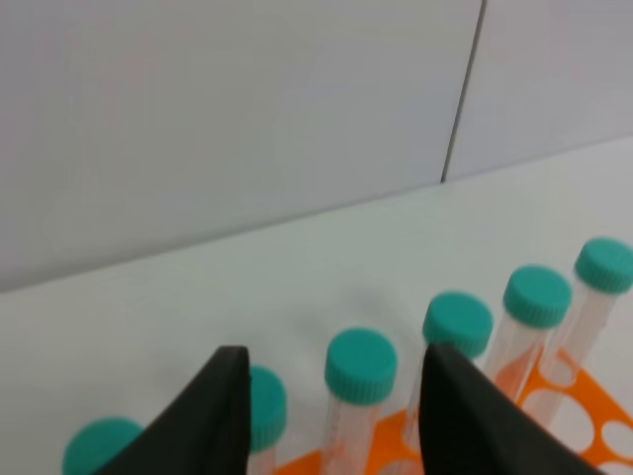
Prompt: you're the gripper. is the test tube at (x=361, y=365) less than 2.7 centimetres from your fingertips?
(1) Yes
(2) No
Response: 2

